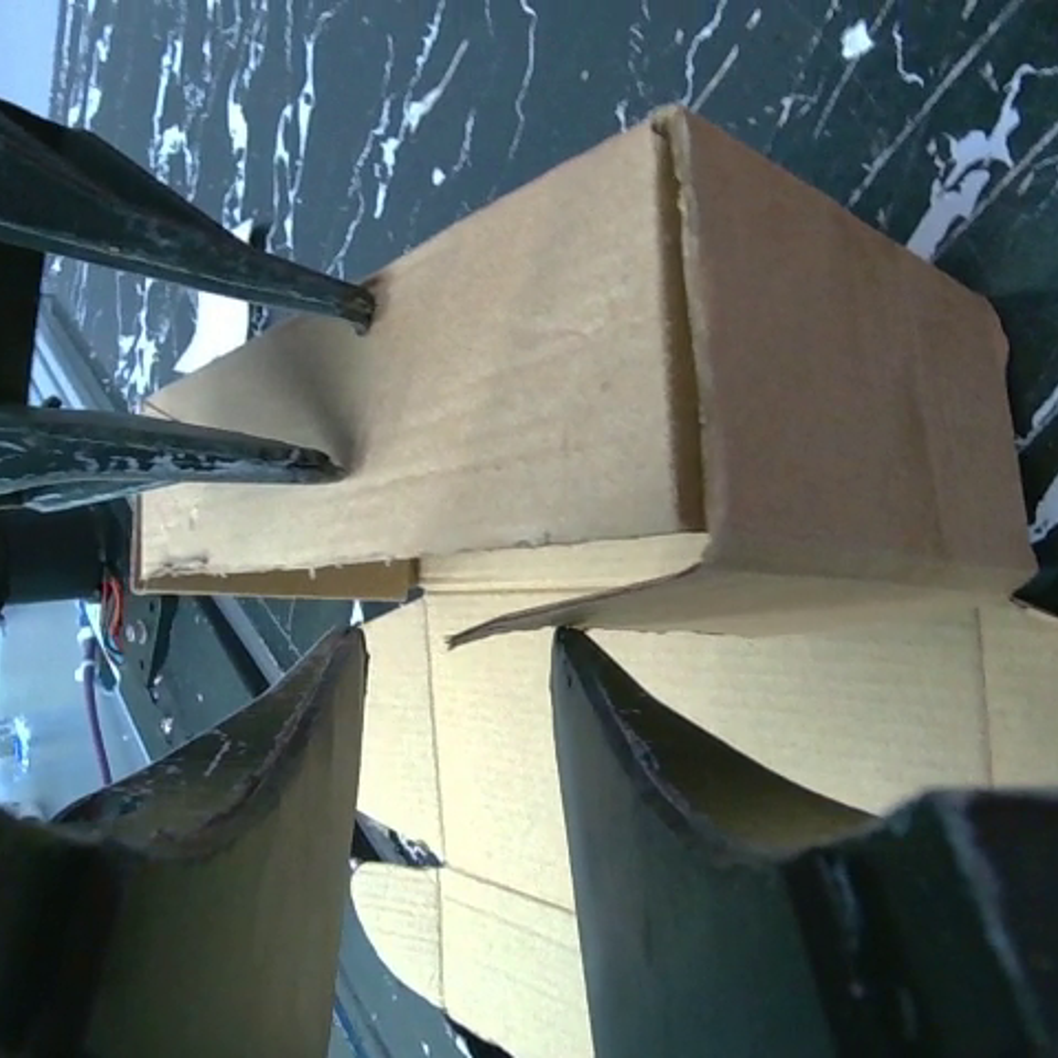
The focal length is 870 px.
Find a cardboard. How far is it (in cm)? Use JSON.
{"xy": [706, 353], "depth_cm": 9.7}
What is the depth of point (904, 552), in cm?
11.9
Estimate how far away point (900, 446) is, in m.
0.12
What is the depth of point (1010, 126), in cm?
14.9
